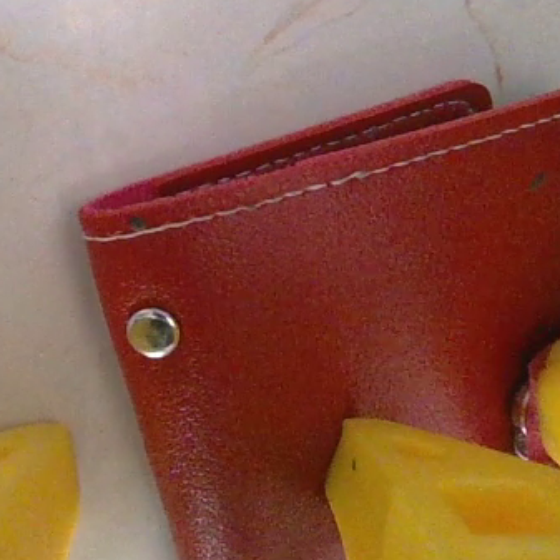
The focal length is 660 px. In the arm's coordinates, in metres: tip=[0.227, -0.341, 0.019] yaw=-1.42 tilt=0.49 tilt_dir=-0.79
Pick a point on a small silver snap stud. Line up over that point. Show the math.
Small silver snap stud: at (152, 334)
Spot straight below the gripper: (201, 446)
Gap right in the picture: about -0.009 m
Gap up in the picture: about 0.021 m
Picture right, in the arm's axes = (cos(yaw), sin(yaw)) = (cos(-1.42), sin(-1.42)) = (0.150, -0.989)
Picture up, in the arm's axes = (-sin(yaw), cos(yaw)) = (0.989, 0.150)
Move = gap right * picture right + gap up * picture up = -0.009 * (0.150, -0.989) + 0.021 * (0.989, 0.150) = (0.019, 0.012) m
Target = tip + move = (0.227, -0.341) + (0.019, 0.012) = (0.246, -0.329) m
Length of the move = sqrt(0.019^2 + 0.012^2) = 0.022 m
Lined up before moving (within 0.02 m)? 0.022 >= 0.02, so no
